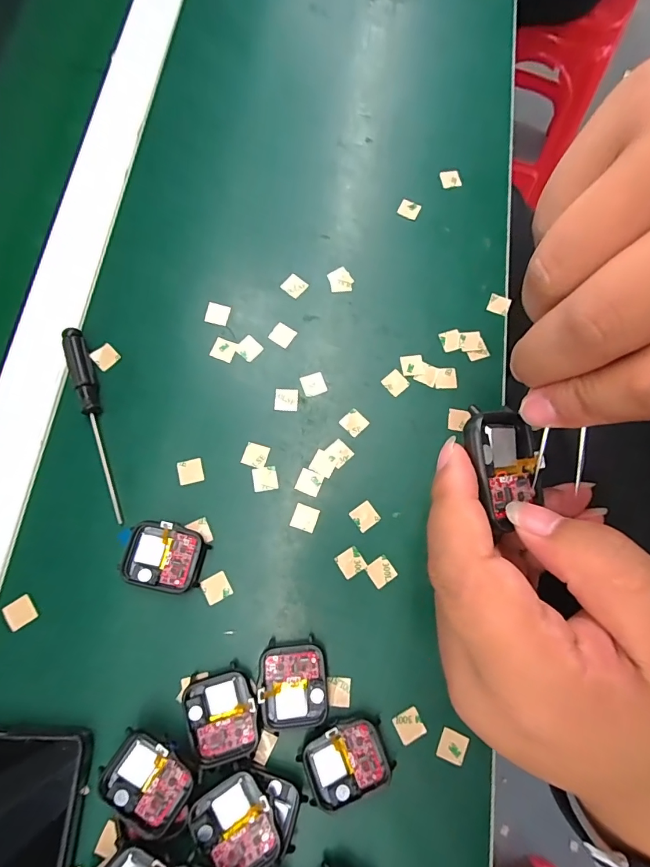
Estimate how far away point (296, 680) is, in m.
0.235
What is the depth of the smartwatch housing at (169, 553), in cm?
25.3
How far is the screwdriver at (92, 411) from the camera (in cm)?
27.0
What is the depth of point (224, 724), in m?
0.230
